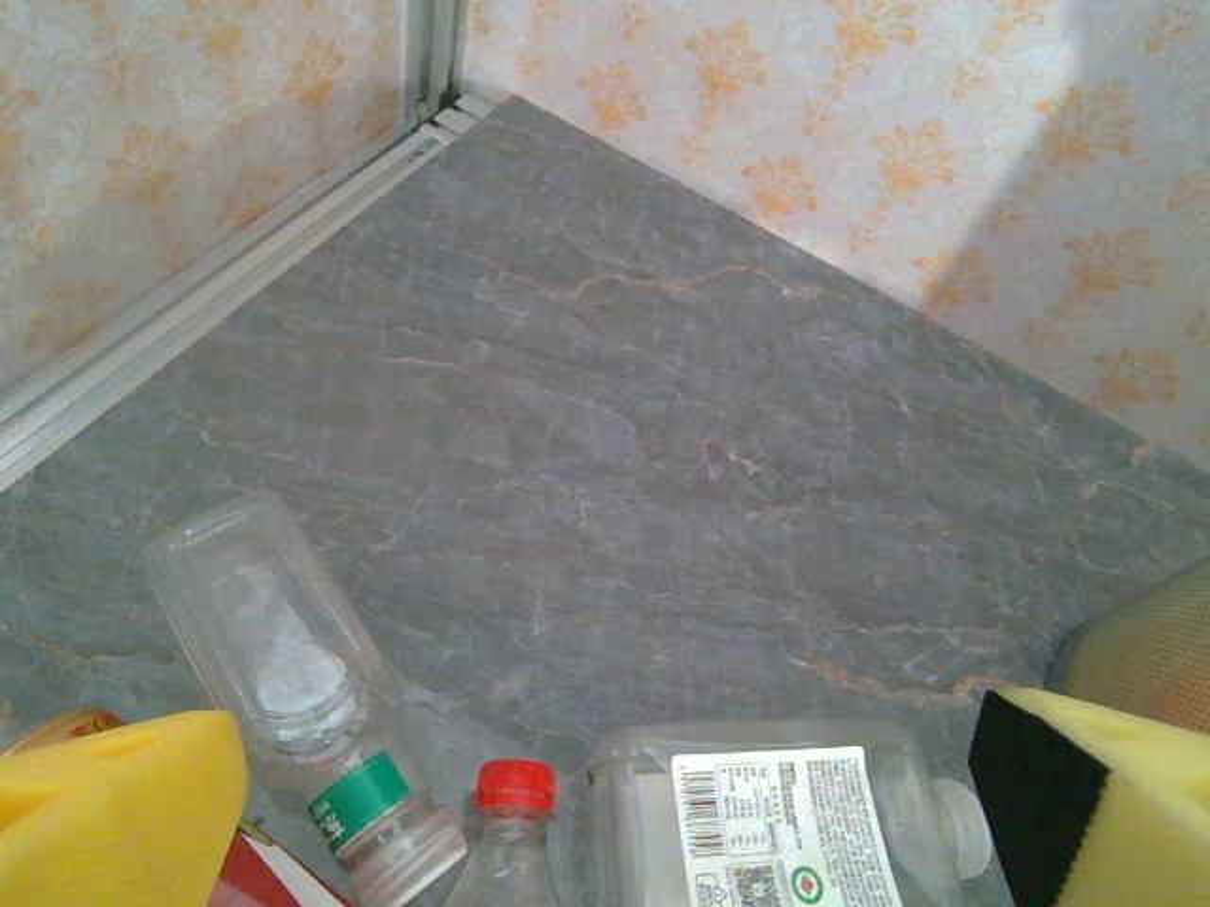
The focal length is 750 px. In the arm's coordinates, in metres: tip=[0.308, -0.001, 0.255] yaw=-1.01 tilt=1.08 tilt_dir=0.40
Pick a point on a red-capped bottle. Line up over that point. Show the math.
Red-capped bottle: pixel (505, 873)
Where the gripper would land: (444, 877)
Gap right in the image ≈ 0.021 m
Gap up in the image ≈ 0.002 m
Image right, in the arm's axes = (cos(yaw), sin(yaw)) = (cos(-1.01), sin(-1.01)) = (0.532, -0.847)
Image up, in the arm's axes = (-sin(yaw), cos(yaw)) = (0.847, 0.532)
Move = gap right * image right + gap up * image up = 0.021 * (0.532, -0.847) + 0.002 * (0.847, 0.532) = (0.013, -0.017) m
Target = tip + move = (0.308, -0.001) + (0.013, -0.017) = (0.321, -0.018) m
Length of the move = sqrt(0.013^2 + (-0.017)^2) = 0.021 m
Lined up before the move (within 0.02 m)? 0.021 >= 0.02, so no
